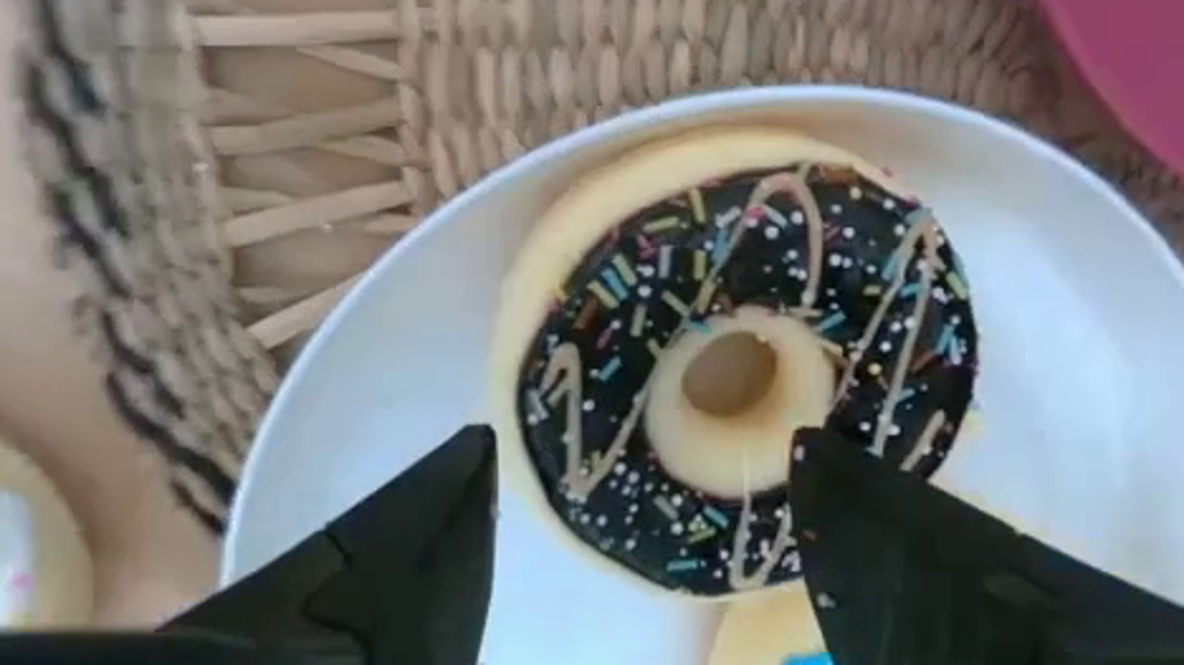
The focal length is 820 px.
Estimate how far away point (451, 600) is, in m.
0.078
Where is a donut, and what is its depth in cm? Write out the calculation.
Position in the image: (740, 309)
Edges: (582, 542), (875, 170)
Span in the image = sqrt((875 - 582)**2 + (542 - 170)**2) = 474 px
True span ~ 7.4 cm
Depth = focal length * true span / span in the image = 820 * 7.4 / 474 = 12.8 cm
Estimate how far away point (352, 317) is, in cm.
12.7
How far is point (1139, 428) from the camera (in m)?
0.153
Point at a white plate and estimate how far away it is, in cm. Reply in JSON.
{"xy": [1099, 456], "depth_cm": 15.7}
